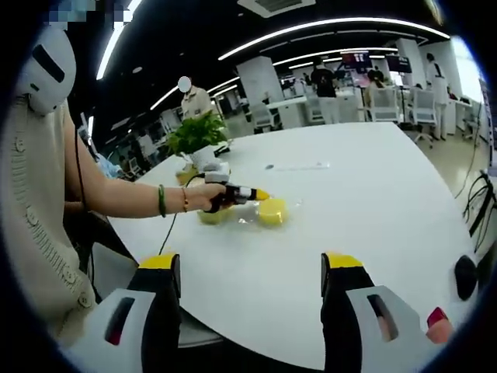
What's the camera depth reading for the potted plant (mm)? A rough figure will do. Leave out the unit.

847

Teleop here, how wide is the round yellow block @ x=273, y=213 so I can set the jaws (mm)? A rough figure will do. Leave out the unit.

70

